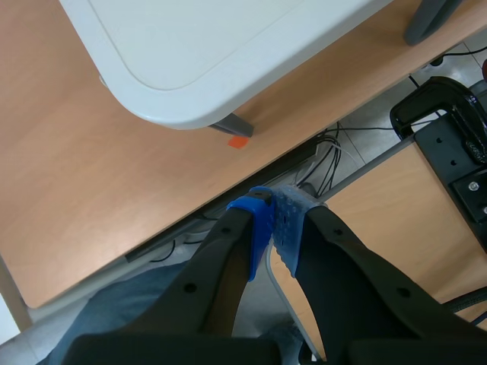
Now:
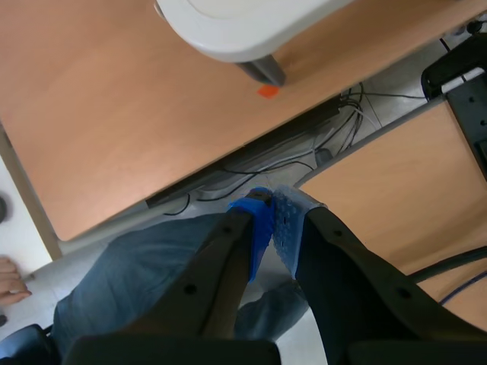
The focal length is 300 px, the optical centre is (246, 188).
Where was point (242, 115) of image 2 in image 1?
[214, 166]
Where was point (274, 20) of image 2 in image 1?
[222, 90]
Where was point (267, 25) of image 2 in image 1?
[216, 95]
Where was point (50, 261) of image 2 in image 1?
[18, 332]
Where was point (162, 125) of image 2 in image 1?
[133, 180]
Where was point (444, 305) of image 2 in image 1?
hidden
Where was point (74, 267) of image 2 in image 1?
[56, 323]
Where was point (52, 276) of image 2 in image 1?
[31, 336]
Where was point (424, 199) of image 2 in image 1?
[406, 242]
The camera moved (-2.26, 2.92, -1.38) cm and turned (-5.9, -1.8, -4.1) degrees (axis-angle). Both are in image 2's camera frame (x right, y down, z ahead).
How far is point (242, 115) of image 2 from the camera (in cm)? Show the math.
Match in image 1: (214, 166)
Lens distortion: small
Corrected for the turn = (214, 166) rotated by (5.9, 1.8, 4.1) degrees = (226, 133)
Parallax in y = 133 - 115 = 18 px
Pixels from centre = 133 - 188 = -55 px
Depth = (focal length * move down - pixels from centre * move ahead) / parallax = (300 * 2.92 - (-55) * (-1.38)) / 18 = (876 - 75.9) / 18 = 800.1 / 18 = 44.5 cm
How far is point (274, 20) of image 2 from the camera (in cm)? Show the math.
Match in image 1: (222, 90)
Lens distortion: small
Corrected for the turn = (222, 90) rotated by (5.9, 1.8, 4.1) degrees = (239, 54)
Parallax in x = 239 - 274 = -35 px
Pixels from centre = 239 - 246 = -7 px
Depth = (focal length * move right - pixels from centre * move ahead) / parallax = (300 * (-2.26) - (-7) * (-1.38)) / (-35) = (-678 - 9.66) / (-35) = -687.66 / (-35) = 19.6 cm
